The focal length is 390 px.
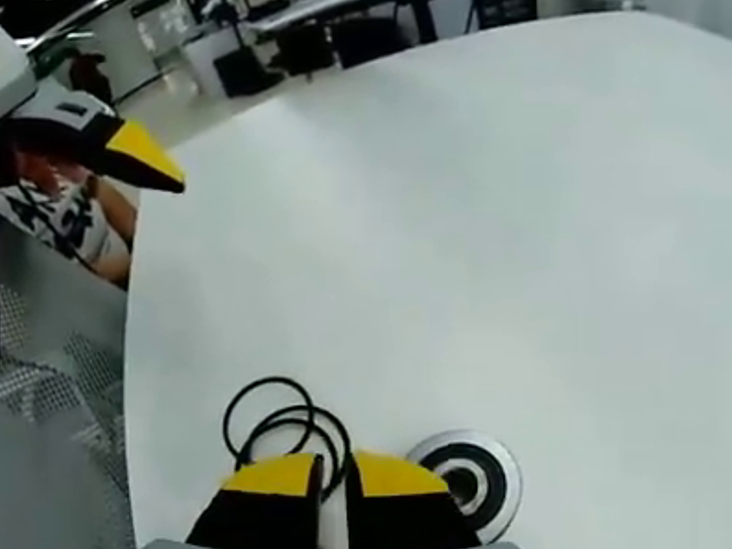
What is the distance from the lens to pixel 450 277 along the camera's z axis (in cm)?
19.3

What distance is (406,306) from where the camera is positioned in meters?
0.187

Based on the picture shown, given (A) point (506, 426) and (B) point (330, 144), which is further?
(B) point (330, 144)

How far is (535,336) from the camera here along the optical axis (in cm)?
15.7

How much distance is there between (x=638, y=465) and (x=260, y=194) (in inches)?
11.75

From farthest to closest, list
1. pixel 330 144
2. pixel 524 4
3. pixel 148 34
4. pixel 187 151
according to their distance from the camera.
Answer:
pixel 148 34, pixel 524 4, pixel 187 151, pixel 330 144

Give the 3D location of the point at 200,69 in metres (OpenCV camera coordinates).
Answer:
(-1.347, -1.697, 2.685)

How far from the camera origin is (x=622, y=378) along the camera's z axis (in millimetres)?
131

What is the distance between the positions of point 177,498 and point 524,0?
2.104 m

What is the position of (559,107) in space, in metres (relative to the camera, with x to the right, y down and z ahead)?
(0.174, -0.144, 0.292)

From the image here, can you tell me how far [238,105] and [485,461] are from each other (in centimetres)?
294.8

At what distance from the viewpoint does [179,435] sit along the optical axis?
0.161 m

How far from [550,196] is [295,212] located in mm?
169

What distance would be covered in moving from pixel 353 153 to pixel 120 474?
0.283 meters

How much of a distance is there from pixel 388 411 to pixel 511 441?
0.051m

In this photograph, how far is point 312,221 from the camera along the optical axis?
0.831 feet

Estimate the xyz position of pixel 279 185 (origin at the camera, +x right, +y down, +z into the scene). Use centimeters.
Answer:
(-6.9, -7.1, 30.1)

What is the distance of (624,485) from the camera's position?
10.3 cm

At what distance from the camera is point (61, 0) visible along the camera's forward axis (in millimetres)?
2435

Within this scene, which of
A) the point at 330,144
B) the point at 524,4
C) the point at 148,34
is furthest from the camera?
the point at 148,34

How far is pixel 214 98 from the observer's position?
113.84 inches

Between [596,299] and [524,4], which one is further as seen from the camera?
[524,4]

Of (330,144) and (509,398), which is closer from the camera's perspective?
(509,398)
